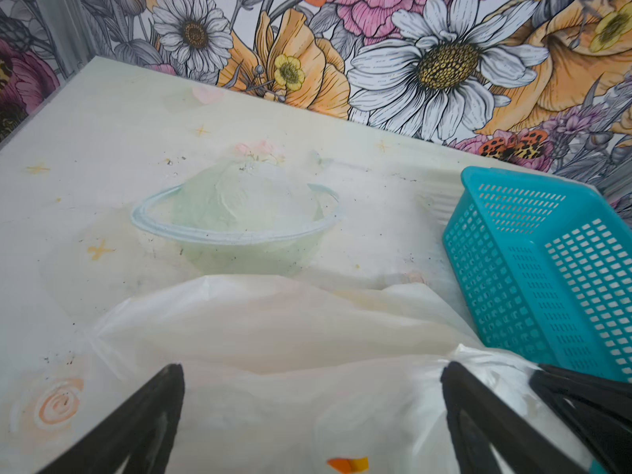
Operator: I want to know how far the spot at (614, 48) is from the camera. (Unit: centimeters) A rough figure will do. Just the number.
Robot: 45
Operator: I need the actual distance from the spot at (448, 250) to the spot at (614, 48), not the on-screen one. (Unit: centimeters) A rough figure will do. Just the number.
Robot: 45
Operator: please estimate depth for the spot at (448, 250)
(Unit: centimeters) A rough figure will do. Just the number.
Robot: 40
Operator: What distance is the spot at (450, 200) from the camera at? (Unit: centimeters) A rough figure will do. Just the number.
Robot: 48
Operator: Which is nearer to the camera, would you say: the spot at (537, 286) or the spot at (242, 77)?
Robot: spot at (537, 286)
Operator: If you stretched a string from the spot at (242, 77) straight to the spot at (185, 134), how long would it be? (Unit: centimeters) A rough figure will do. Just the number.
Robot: 18
